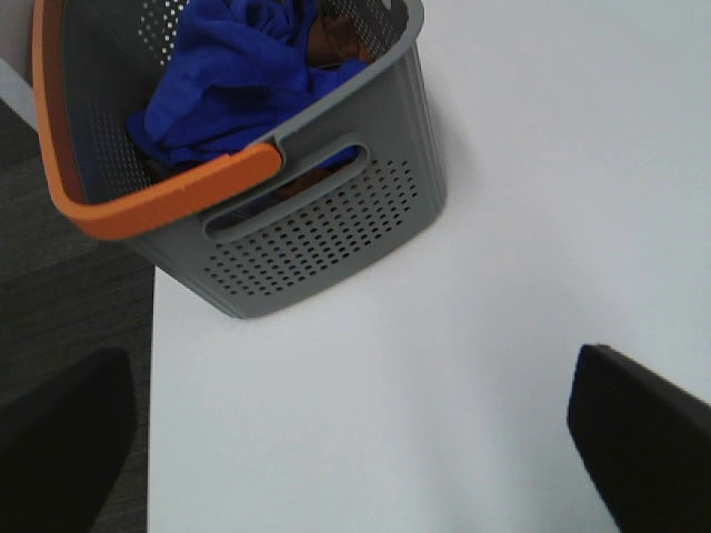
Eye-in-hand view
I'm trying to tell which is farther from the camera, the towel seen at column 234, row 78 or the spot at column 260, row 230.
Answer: the towel seen at column 234, row 78
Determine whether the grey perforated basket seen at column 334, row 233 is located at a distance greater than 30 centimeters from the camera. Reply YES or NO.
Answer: YES.
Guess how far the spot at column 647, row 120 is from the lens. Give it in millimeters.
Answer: I'd say 469 millimeters.
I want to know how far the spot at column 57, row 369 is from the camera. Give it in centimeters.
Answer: Roughly 147.6 centimeters.
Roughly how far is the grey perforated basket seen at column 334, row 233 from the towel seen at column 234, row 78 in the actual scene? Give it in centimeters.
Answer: 19.7 centimeters or so.
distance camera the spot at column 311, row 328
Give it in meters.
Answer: I'd say 0.467 meters.
